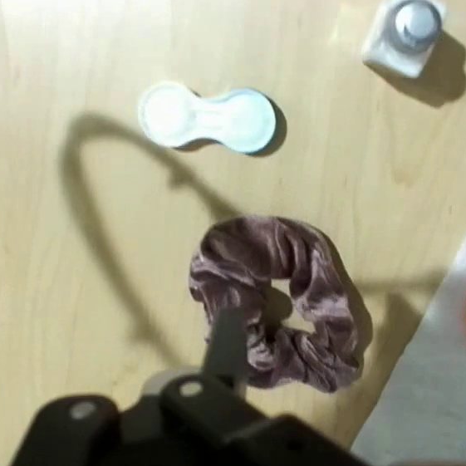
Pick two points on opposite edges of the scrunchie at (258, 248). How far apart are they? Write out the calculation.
Physical size ~ 9.2 cm
Edge pixels: (241, 217), (302, 382)
Apparent size = sqrt((302 - 241)**2 + (382 - 217)**2) = 176 px
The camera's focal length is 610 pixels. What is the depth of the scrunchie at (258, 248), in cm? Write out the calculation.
Distance from the camera = focal length * physical size / apparent size = 610 * 9.2 / 176 = 31.9 cm
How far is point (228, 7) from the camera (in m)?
0.292
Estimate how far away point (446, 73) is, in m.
0.300
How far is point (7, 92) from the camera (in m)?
0.304
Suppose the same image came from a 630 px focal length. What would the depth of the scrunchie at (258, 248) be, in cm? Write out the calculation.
Distance from the camera = focal length * physical size / apparent size = 630 * 9.2 / 176 = 32.9 cm
